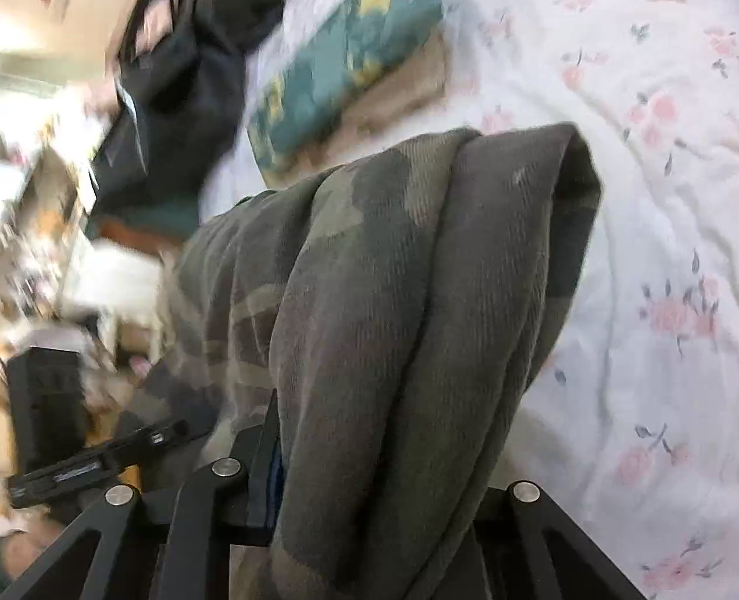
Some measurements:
[INFO] farther from viewpoint pixel x=370, y=409 vs pixel x=27, y=410: pixel x=27, y=410
[INFO] depth of pixel x=190, y=64: 539mm
[INFO] depth of pixel x=68, y=198: 2085mm
[INFO] depth margin pixel x=247, y=102 over pixel x=575, y=410: 415mm
